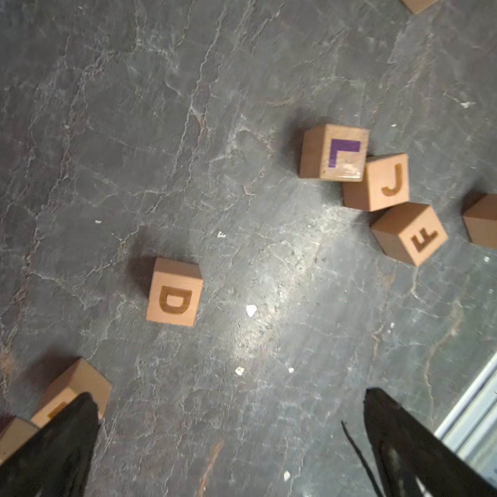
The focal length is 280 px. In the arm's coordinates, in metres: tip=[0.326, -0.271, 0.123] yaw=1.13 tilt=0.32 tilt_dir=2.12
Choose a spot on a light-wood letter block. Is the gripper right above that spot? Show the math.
Light-wood letter block: pixel (408, 232)
Where the gripper would land: (203, 289)
Error right in the image ≈ 0.139 m
Error up in the image ≈ 0.039 m
Image right, in the arm's axes = (cos(yaw), sin(yaw)) = (cos(1.13), sin(1.13)) = (0.427, 0.904)
Image up, in the arm's axes = (-sin(yaw), cos(yaw)) = (-0.904, 0.427)
Move = error right * image right + error up * image up = 0.139 * (0.427, 0.904) + 0.039 * (-0.904, 0.427) = (0.024, 0.142) m
Goal = tip + move = (0.326, -0.271) + (0.024, 0.142) = (0.350, -0.129) m
Length of the move = sqrt(0.024^2 + 0.142^2) = 0.144 m
Lined up (within 0.02 m)? 0.144 >= 0.02, so no
